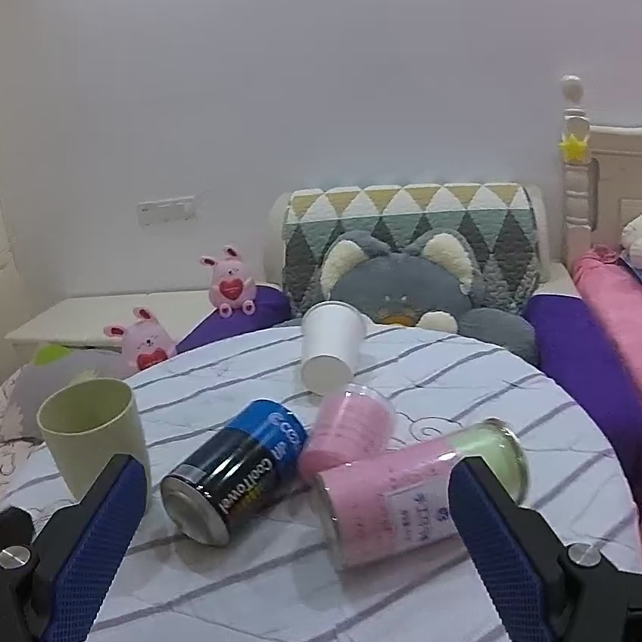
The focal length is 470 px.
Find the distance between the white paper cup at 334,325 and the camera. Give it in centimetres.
48.6 centimetres
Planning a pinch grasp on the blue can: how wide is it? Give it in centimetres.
6.2 centimetres
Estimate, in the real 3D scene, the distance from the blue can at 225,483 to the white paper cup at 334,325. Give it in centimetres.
23.4 centimetres
